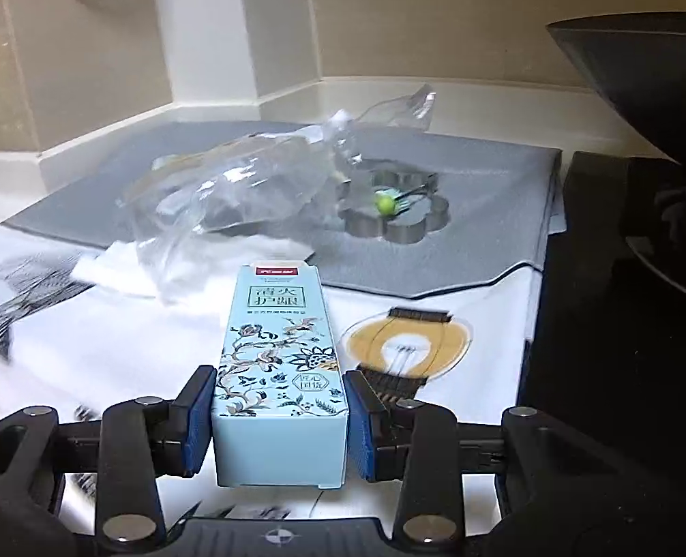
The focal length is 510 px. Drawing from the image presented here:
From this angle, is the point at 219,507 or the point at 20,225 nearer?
the point at 219,507

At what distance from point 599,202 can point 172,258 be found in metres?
0.33

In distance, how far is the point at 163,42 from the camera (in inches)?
24.43

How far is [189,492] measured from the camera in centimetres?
16.5

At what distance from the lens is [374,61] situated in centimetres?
65.4

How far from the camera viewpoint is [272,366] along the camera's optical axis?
0.450 feet

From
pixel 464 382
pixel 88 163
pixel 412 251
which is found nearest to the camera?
pixel 464 382

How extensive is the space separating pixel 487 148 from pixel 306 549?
480mm

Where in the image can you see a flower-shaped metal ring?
(395,213)

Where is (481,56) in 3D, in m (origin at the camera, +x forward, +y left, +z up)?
(0.579, -0.179, 0.273)

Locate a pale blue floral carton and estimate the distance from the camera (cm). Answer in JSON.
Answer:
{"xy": [278, 363], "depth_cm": 13.8}

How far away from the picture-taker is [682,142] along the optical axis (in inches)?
8.52

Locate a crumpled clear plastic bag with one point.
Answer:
(244, 200)

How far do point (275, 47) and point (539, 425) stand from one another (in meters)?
0.63

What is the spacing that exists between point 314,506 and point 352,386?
0.06m

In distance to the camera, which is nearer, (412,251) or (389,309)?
(389,309)

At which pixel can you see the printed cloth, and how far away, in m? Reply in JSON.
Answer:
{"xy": [94, 336], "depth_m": 0.256}

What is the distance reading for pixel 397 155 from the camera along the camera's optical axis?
1.580ft

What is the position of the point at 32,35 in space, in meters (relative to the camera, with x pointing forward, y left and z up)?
(0.454, 0.348, 0.279)

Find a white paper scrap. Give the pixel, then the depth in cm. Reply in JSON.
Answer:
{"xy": [121, 271], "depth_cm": 32.7}

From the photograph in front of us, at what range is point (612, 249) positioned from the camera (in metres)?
0.31

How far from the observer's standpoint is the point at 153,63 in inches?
24.31

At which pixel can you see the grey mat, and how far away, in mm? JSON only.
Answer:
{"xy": [483, 241], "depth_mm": 327}
